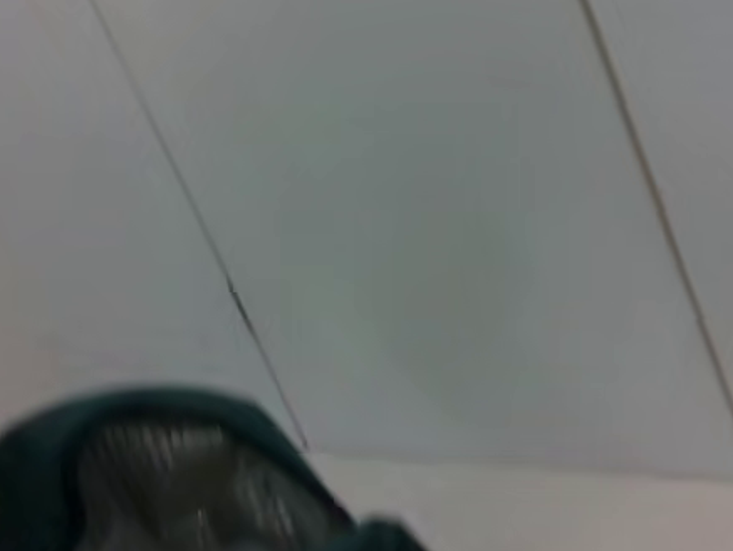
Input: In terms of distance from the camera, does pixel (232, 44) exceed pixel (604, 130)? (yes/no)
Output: yes
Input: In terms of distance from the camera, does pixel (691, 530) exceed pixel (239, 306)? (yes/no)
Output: no
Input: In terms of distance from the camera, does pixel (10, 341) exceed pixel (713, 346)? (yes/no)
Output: yes
